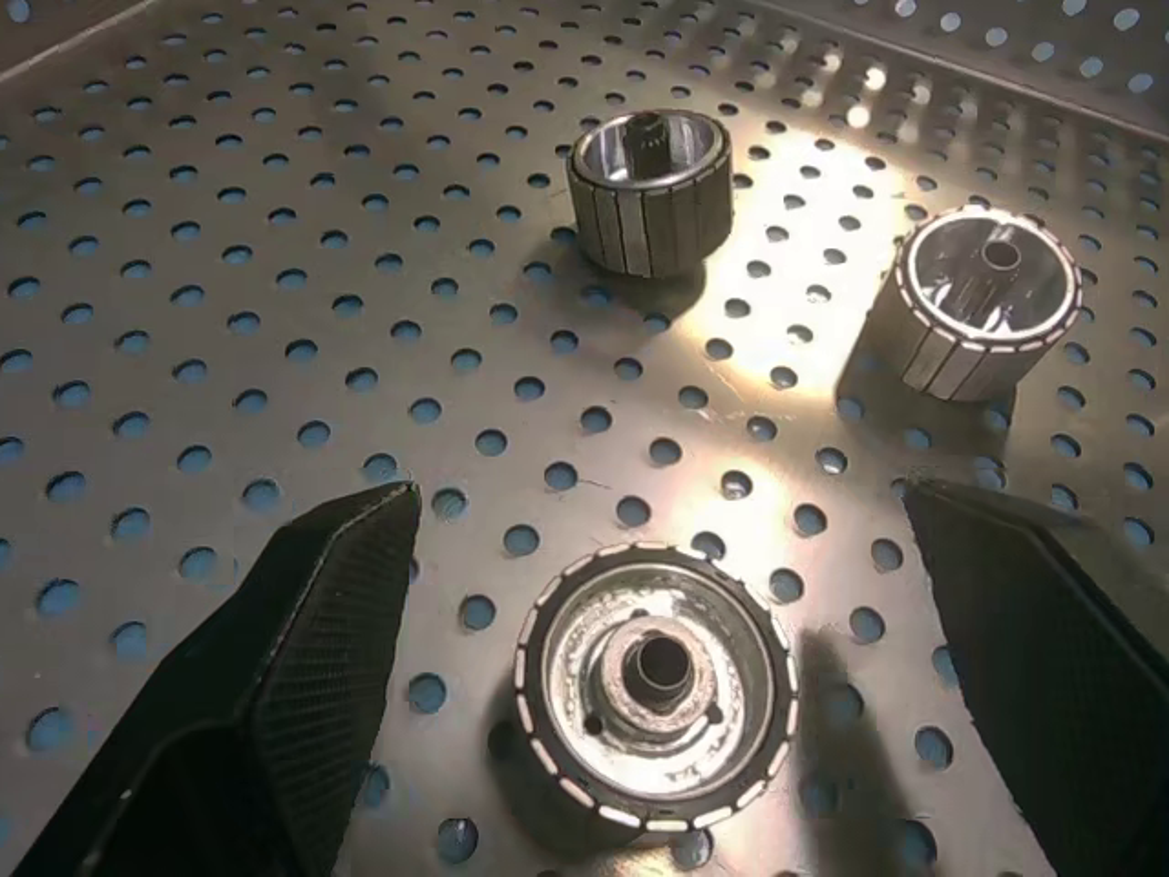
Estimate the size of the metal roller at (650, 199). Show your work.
Actual size ~ 3.5 cm
Edges: (647, 112), (653, 277)
Apparent size = sqrt((653 - 647)**2 + (277 - 112)**2) = 165 px
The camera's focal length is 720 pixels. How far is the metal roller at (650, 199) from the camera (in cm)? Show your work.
Distance from the camera = focal length * actual size / apparent size = 720 * 3.5 / 165 = 15.3 cm
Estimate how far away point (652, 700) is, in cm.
9.0
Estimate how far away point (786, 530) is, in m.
0.134
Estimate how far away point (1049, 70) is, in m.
0.221
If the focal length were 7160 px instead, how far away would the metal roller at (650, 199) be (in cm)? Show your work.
Distance from the camera = focal length * actual size / apparent size = 7160 * 3.5 / 165 = 151.9 cm
